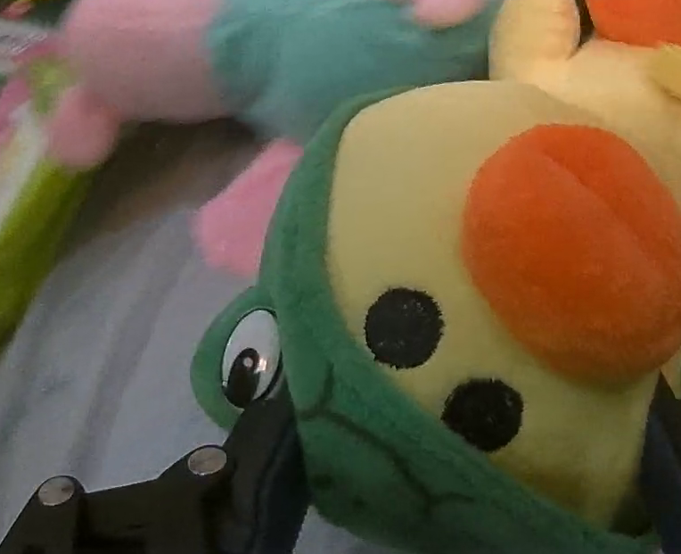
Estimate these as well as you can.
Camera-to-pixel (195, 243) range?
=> 233 mm or so.
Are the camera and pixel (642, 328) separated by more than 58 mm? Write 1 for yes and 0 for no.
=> 1
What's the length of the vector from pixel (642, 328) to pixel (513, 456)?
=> The distance is about 29 mm.
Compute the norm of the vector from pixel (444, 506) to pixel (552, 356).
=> The distance is about 30 mm.
